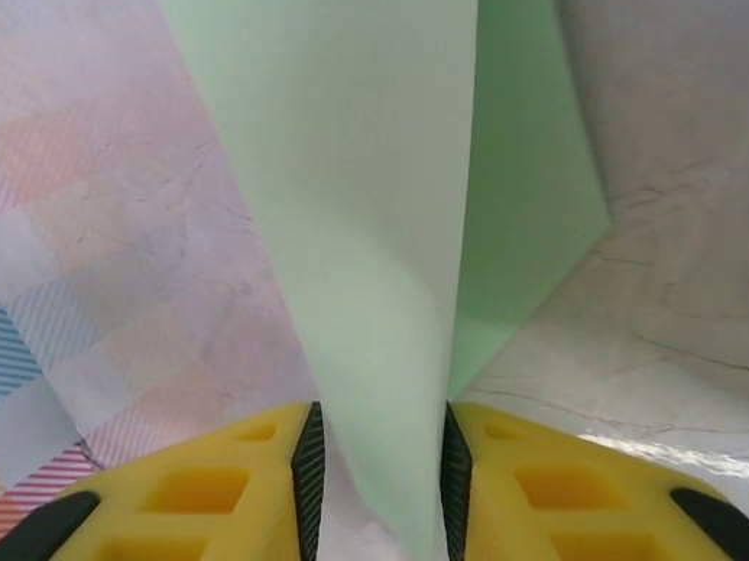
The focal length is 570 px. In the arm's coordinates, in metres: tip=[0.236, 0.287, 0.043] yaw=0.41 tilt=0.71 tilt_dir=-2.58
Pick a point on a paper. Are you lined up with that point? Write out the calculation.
Paper: at (349, 156)
Where the gripper would land, going straight down: (487, 320)
Error right in the picture ≈ -0.036 m
Error up in the picture ≈ 0.025 m
Picture right, in the arm's axes = (cos(yaw), sin(yaw)) = (cos(0.41), sin(0.41)) = (0.917, 0.399)
Picture up, in the arm's axes = (-sin(yaw), cos(yaw)) = (-0.399, 0.917)
Move = error right × picture right + error up × picture up = -0.036 × (0.917, 0.399) + 0.025 × (-0.399, 0.917) = (-0.043, 0.009) m
Target = tip + move = (0.236, 0.287) + (-0.043, 0.009) = (0.193, 0.296) m
Length of the move = √((-0.043)² + 0.009²) = 0.044 m
Lined up (within 0.02 m)? 0.044 ≥ 0.02, so no
